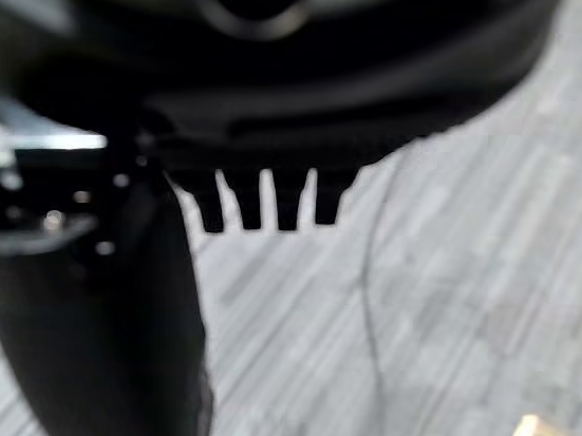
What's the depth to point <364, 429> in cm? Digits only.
53.4
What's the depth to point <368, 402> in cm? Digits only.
54.9
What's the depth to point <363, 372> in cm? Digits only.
57.0
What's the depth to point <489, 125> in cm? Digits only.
76.9
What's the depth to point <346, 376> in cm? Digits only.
56.9
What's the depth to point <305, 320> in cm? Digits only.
61.8
